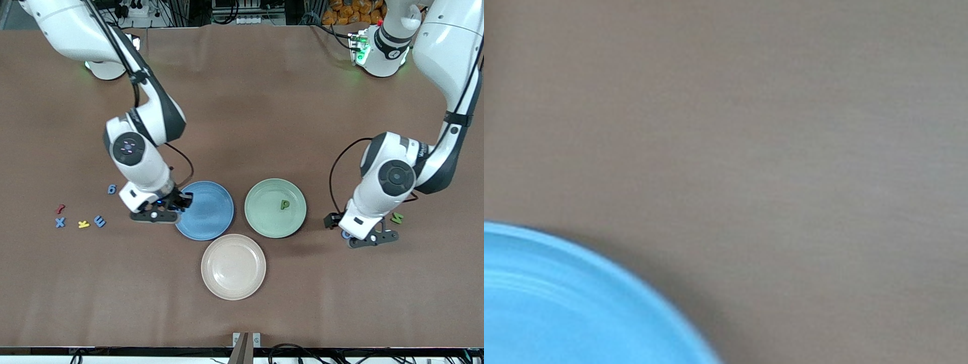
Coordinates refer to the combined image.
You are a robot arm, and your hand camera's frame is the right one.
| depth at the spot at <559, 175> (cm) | 26 |
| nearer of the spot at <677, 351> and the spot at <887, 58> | spot at <677, 351> |
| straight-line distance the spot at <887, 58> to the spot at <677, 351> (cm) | 13 |
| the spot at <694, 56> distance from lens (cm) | 27 |
